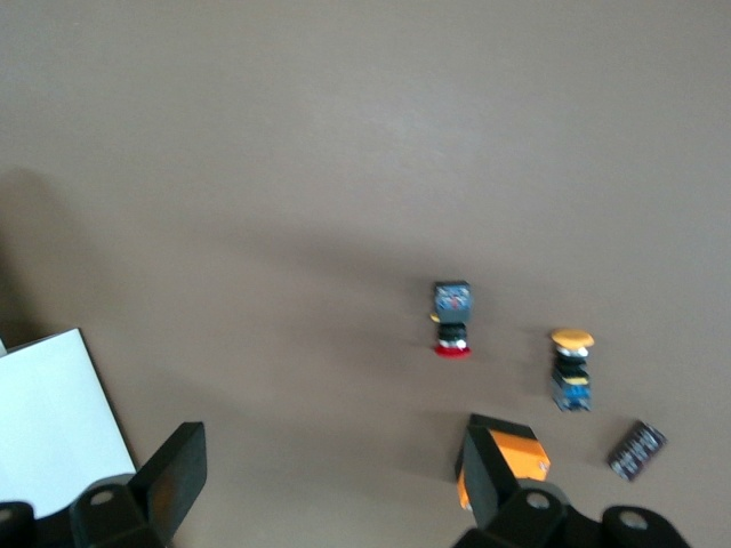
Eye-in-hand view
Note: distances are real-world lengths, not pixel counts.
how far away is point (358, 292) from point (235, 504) 320 mm
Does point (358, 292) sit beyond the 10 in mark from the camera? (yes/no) yes
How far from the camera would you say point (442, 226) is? 462 mm
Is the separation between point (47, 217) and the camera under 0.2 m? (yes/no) no
